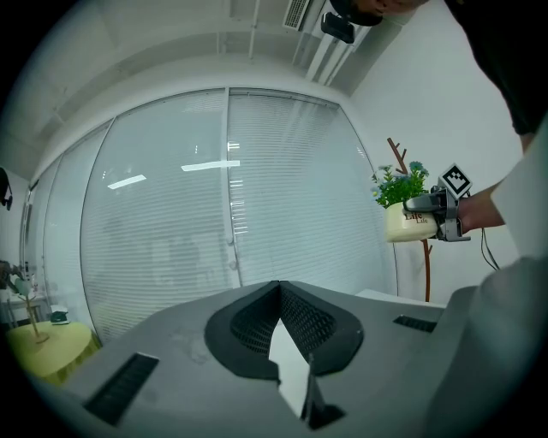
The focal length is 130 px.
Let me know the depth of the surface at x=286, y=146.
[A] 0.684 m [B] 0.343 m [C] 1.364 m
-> [A] 0.684 m
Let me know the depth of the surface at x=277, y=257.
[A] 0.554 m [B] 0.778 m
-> [A] 0.554 m
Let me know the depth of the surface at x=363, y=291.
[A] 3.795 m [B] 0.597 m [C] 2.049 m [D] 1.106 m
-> [B] 0.597 m
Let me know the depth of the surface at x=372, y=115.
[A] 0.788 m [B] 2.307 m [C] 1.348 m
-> [A] 0.788 m
